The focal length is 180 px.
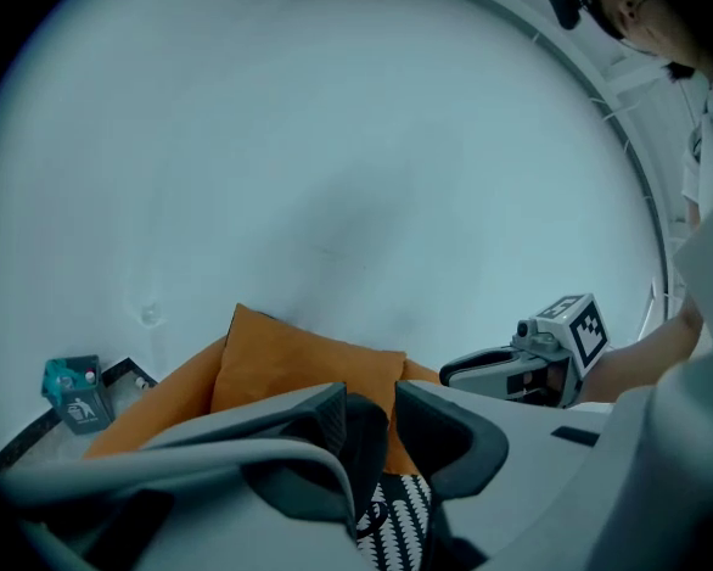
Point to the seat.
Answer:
(396, 532)

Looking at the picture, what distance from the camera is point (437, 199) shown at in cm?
54.9

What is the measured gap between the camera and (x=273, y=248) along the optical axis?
56.3cm

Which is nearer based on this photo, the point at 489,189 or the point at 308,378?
the point at 308,378

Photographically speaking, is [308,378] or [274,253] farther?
[274,253]

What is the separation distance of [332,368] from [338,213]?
1.482 feet

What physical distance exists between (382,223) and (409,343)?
411mm

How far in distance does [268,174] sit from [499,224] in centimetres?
82.9

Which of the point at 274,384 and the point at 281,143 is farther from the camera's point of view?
the point at 281,143

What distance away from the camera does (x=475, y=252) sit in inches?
22.60

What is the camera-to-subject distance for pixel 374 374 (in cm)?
47.2

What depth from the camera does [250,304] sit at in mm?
581

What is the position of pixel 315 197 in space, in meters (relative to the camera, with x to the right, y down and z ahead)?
(-0.129, -0.275, 0.544)

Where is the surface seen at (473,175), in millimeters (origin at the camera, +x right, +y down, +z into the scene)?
(415, -400, 535)

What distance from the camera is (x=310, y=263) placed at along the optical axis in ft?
1.873

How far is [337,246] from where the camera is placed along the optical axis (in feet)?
1.862

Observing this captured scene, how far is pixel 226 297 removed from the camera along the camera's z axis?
576 mm

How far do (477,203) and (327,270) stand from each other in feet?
1.885
